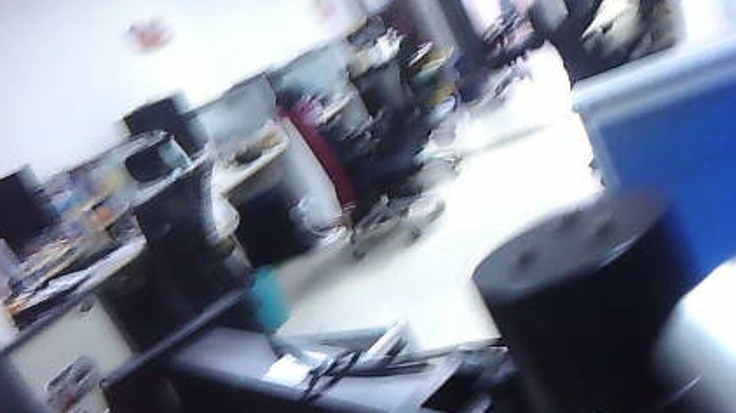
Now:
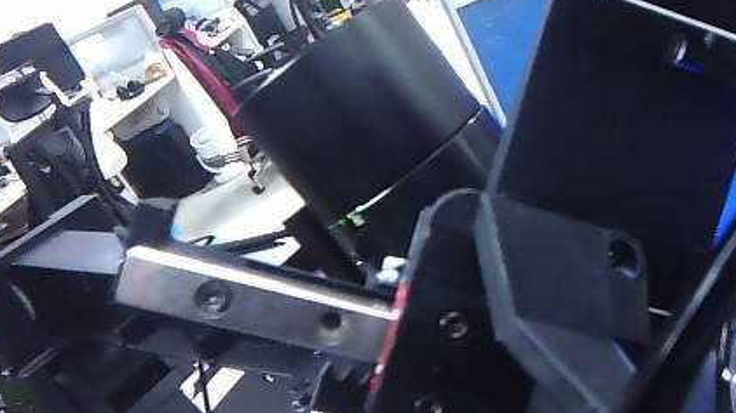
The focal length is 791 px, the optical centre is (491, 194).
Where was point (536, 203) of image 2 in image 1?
moved
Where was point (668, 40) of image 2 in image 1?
moved
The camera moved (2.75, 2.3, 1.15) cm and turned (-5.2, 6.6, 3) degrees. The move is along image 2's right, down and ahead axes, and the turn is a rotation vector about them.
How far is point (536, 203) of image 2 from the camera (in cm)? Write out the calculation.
Match in image 1: it moved, so can't triangulate
Depth by eye ~ 15.4 cm
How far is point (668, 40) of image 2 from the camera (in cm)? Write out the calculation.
Match in image 1: it moved, so can't triangulate
Depth by eye ~ 14.7 cm
